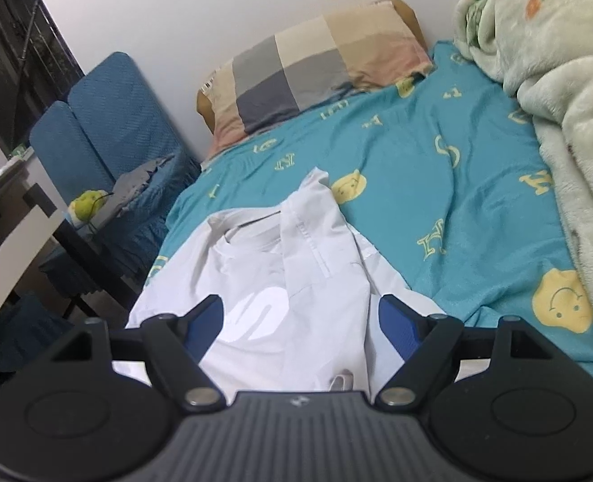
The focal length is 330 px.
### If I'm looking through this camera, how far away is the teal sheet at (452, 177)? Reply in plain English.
The distance between the camera and the teal sheet at (452, 177) comes out to 42.2 cm.

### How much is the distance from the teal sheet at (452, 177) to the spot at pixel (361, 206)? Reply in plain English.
Going straight from the teal sheet at (452, 177) to the spot at pixel (361, 206) covers 13.7 cm.

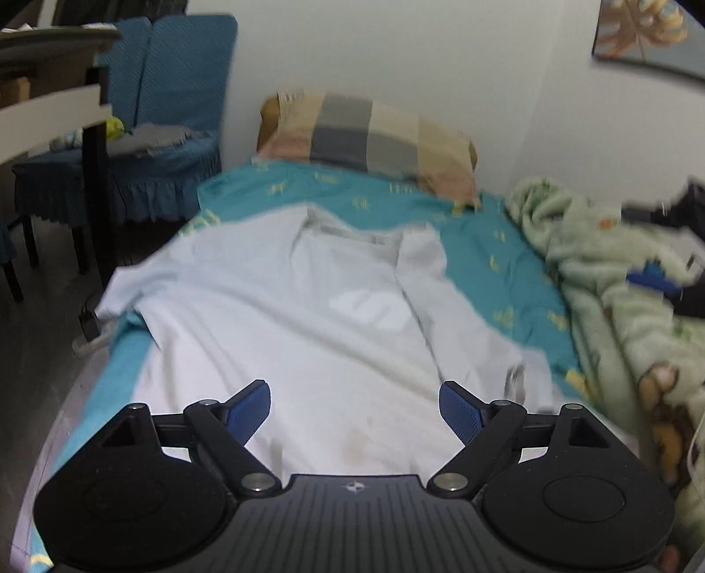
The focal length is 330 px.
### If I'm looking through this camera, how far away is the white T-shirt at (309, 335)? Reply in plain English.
The distance between the camera and the white T-shirt at (309, 335) comes out to 32.1 cm.

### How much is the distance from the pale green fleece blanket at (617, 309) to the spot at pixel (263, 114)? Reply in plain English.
Going straight from the pale green fleece blanket at (617, 309) to the spot at pixel (263, 114) covers 118.2 cm.

